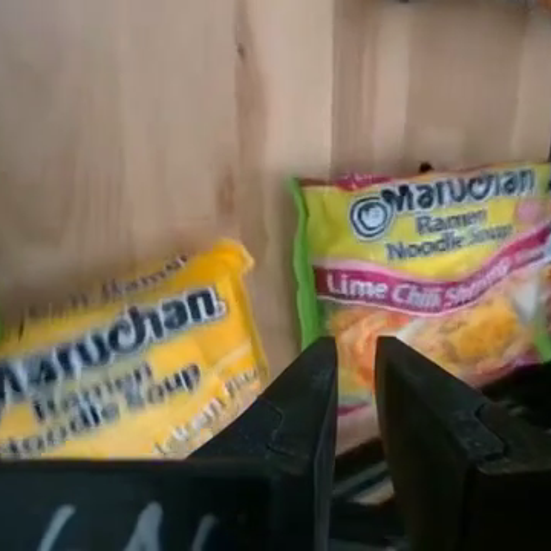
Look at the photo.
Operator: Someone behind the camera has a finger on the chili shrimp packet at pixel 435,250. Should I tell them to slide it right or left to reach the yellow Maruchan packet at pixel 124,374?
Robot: Left.
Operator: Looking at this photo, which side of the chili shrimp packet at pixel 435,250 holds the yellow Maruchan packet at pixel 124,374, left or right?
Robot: Left.
